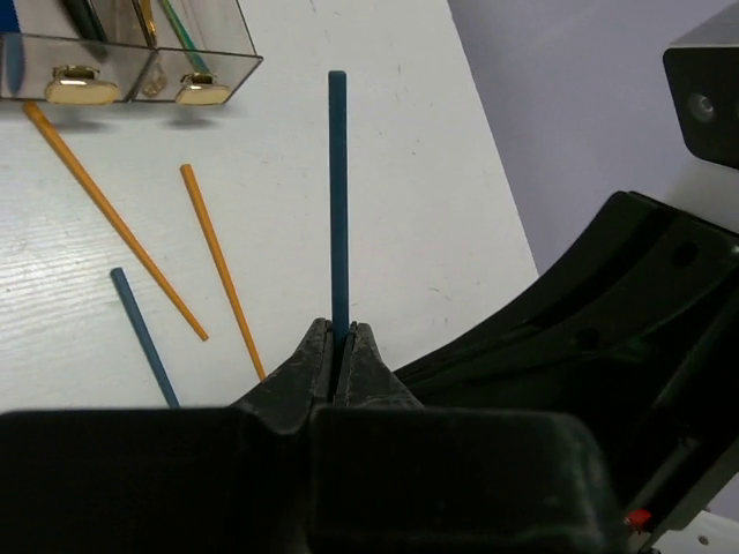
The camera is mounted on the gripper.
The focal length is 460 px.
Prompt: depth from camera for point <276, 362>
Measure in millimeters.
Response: About 359 mm.

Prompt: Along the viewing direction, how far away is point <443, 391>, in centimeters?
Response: About 14.3 cm.

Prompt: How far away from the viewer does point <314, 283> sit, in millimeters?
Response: About 399 mm.

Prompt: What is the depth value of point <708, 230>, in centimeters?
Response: About 11.5 cm.

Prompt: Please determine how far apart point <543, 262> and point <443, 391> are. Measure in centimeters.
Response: About 62.0 cm.

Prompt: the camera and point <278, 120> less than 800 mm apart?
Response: Yes.

